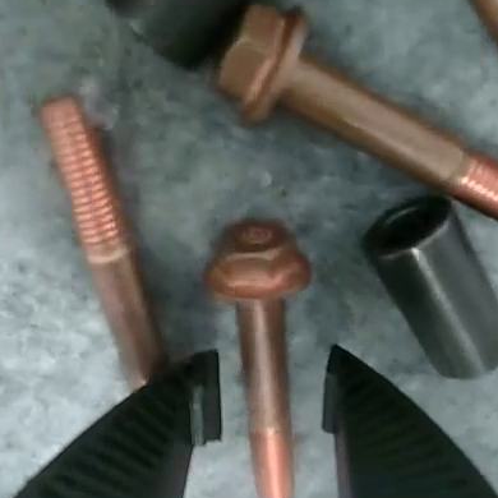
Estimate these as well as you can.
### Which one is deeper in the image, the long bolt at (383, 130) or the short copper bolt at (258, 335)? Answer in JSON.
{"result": "short copper bolt"}

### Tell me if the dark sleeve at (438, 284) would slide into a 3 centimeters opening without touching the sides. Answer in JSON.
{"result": true}

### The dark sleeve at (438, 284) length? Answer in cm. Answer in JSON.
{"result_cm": 3.6}

